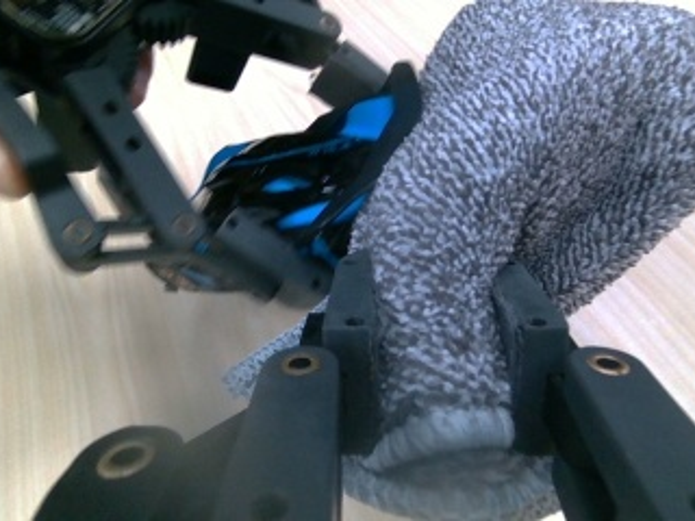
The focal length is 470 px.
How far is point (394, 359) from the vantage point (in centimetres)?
8.1

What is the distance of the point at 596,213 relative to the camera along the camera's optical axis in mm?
102

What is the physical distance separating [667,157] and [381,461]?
77mm

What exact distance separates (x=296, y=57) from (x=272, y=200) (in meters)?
0.053

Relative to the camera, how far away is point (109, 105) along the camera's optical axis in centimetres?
12.4

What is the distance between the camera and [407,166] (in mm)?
93

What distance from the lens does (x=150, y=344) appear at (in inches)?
9.92

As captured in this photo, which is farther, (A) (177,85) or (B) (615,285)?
(A) (177,85)

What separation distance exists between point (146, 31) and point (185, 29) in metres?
0.012

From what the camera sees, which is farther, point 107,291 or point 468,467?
point 107,291

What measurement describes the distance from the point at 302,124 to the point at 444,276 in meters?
0.264

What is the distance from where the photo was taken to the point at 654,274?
213 millimetres

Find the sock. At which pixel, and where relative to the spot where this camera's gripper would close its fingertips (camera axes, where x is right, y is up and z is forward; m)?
(574, 163), offset (0.027, 0.025, -0.022)

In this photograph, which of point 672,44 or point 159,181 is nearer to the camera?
point 672,44

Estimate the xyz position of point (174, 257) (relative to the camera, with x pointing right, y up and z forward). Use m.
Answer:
(-0.044, 0.001, 0.125)

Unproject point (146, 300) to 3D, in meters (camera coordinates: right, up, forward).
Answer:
(-0.110, -0.022, 0.269)

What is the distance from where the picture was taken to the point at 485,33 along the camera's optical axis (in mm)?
103

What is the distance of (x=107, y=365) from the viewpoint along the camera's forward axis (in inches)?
9.85
